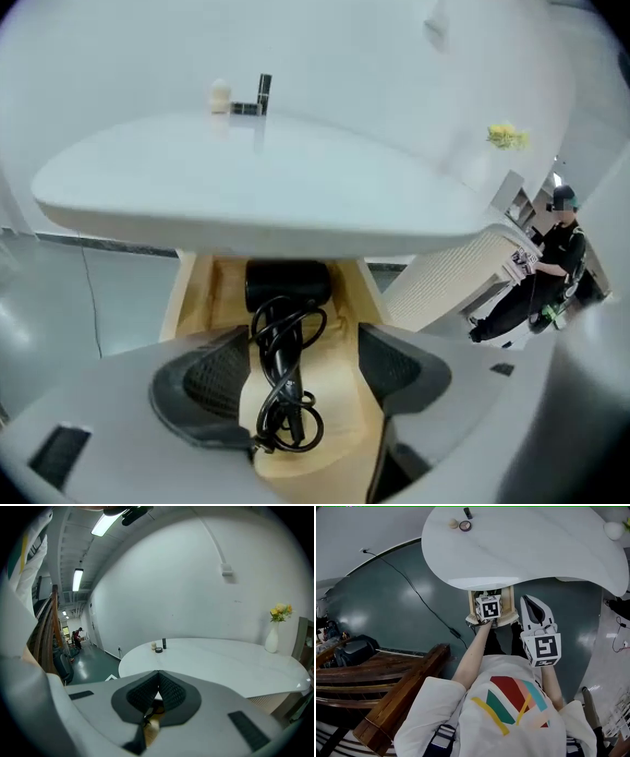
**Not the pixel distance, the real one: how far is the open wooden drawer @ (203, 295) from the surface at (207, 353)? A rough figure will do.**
around 6 in

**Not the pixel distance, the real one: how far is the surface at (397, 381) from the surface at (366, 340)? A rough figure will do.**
around 1 in

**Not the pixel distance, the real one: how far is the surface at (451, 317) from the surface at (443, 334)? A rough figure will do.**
around 8 in

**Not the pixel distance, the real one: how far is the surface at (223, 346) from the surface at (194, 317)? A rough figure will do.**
around 5 in

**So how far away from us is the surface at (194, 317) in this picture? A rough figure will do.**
around 6 in

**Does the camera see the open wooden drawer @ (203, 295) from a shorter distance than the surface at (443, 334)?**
yes

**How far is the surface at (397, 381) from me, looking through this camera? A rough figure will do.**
around 2 in

